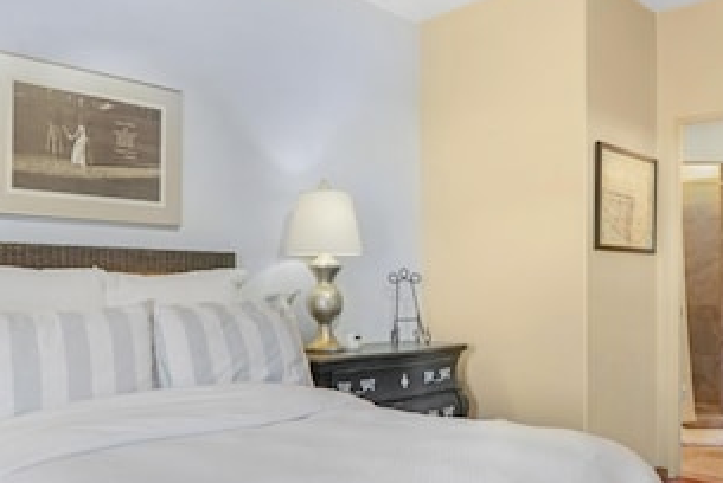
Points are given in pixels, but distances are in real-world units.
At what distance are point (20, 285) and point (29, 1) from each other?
1.12 metres

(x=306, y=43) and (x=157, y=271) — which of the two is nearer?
(x=157, y=271)

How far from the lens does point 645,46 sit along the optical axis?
4.35 meters

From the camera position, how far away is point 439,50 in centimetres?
443

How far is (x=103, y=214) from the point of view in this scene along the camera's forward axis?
117 inches

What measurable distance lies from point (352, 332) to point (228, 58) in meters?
1.52

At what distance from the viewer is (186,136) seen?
3.27m

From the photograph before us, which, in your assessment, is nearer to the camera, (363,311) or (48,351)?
(48,351)

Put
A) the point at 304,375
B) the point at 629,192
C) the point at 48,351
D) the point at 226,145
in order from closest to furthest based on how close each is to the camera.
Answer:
the point at 48,351
the point at 304,375
the point at 226,145
the point at 629,192

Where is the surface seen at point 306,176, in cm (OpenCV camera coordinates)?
(-27, -33, 380)

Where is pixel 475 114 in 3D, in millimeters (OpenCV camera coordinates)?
(651, -721, 4222)

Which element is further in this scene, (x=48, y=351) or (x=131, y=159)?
(x=131, y=159)

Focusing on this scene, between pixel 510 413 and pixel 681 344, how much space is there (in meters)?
1.42

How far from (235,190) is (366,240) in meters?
0.89

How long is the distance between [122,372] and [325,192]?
1499 mm

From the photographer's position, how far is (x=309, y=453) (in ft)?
5.74

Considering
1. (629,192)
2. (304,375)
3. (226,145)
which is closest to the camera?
(304,375)

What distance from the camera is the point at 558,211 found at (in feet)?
12.6

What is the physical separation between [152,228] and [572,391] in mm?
2189

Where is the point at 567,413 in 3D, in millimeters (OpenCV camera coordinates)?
(1048, 871, 3731)

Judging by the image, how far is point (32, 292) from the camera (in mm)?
2391

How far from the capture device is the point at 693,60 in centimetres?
431

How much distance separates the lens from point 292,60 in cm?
375
